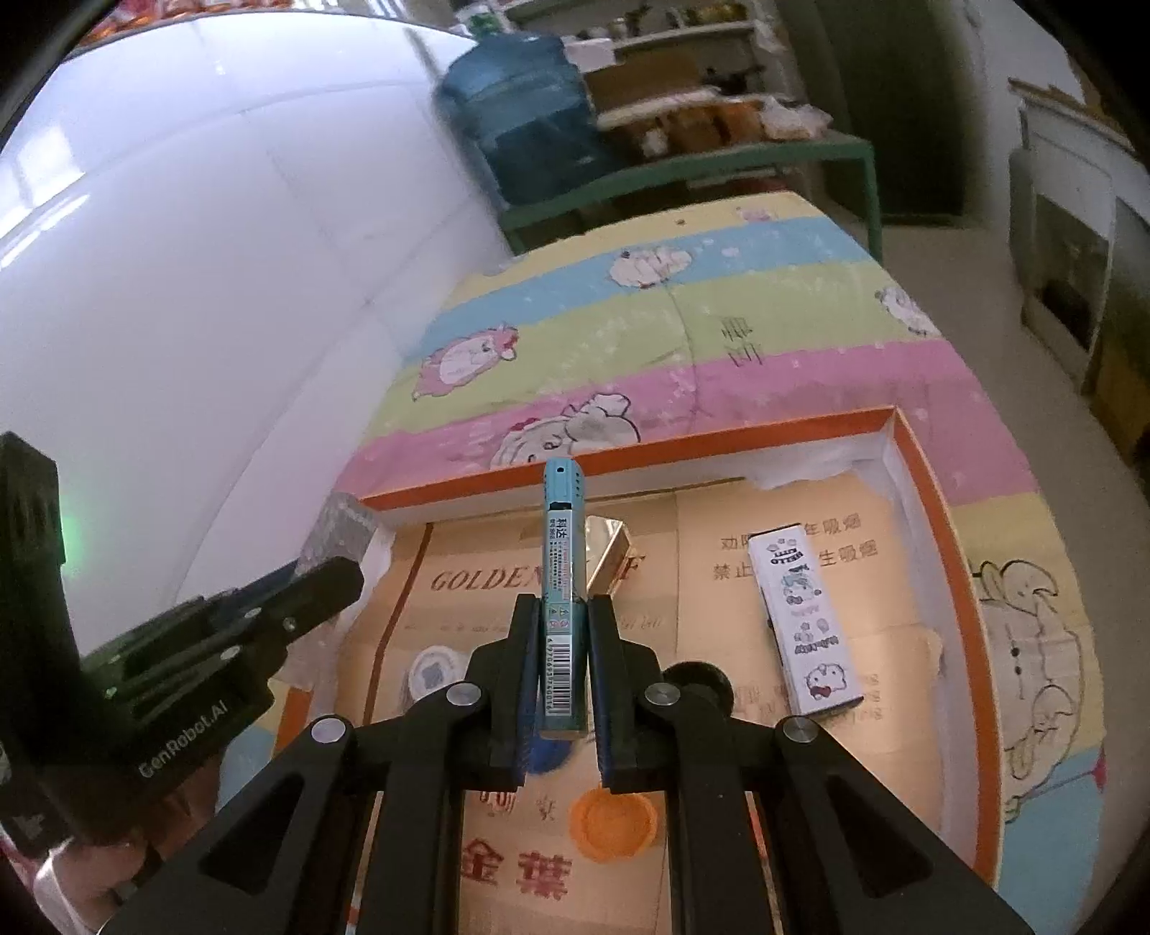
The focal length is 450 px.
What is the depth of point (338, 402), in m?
0.388
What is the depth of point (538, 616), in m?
0.111
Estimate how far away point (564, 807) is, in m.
0.136
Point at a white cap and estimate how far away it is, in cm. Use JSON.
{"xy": [432, 677], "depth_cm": 17.5}
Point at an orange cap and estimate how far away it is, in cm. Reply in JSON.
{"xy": [613, 824], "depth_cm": 12.2}
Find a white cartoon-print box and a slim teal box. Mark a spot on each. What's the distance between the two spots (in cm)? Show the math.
White cartoon-print box: pixel (803, 619), depth ≈ 13.8 cm
Slim teal box: pixel (563, 569), depth ≈ 11.7 cm
Difference in the image plane ≈ 8.9 cm
Depth difference = 13.8 − 11.7 = 2.1 cm
Straight-line distance = √(difference in the image plane² + depth difference²) = √(8.9² + 2.1²) = 9.1 cm
